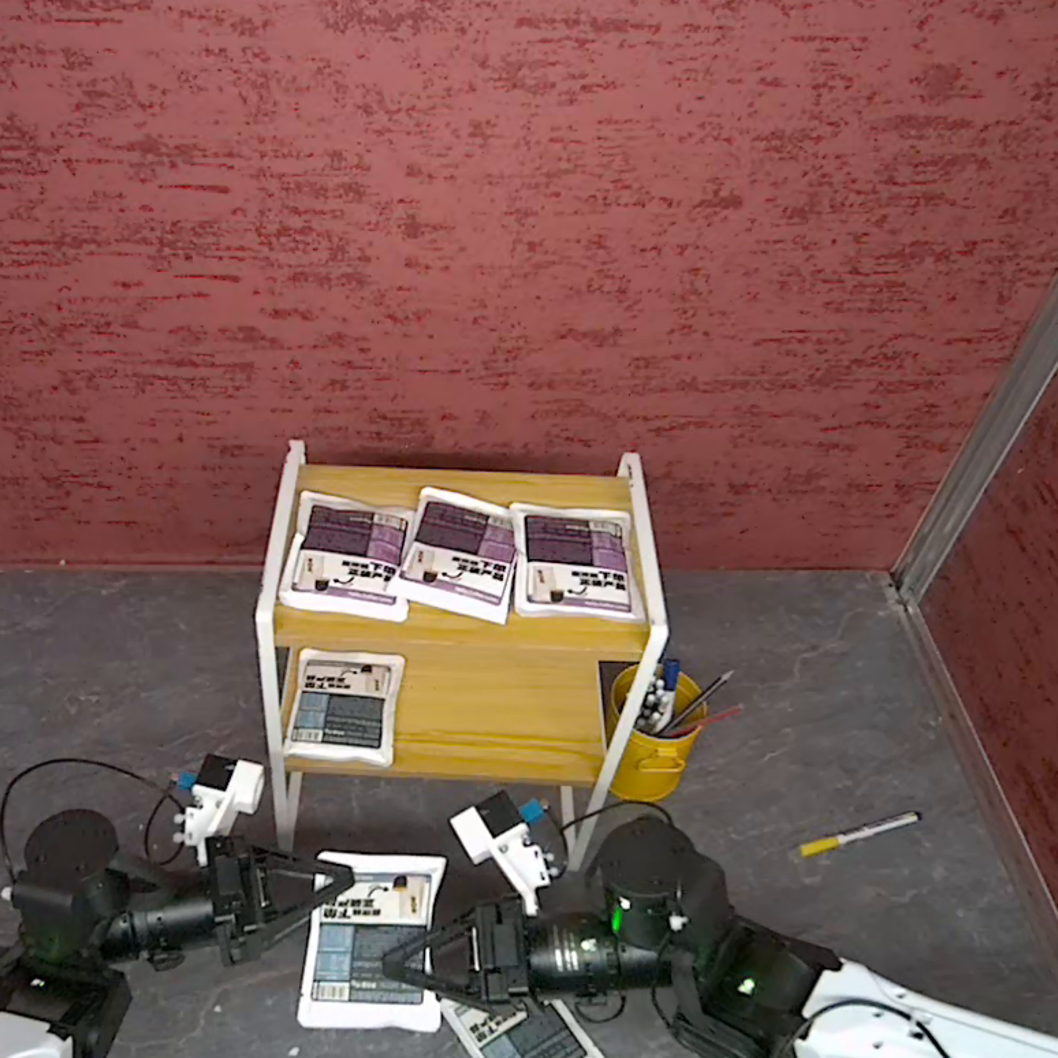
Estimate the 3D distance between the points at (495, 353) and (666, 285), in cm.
17.9
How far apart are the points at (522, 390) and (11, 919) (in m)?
0.746
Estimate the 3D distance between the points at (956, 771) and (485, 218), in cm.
75.7
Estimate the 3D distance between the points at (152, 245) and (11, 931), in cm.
66.4
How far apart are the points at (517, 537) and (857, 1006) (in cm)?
40.2
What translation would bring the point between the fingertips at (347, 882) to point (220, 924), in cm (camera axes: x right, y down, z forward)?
-8.0, 1.2, -7.3
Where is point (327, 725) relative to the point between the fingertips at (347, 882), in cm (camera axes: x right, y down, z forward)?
-2.6, -10.6, 14.9
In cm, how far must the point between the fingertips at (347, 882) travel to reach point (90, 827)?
19.2
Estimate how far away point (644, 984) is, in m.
0.629
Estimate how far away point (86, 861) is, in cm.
61.9
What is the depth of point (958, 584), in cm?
119.1
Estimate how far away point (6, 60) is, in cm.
81.8
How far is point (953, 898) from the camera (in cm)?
96.5
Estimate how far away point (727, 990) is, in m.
0.597
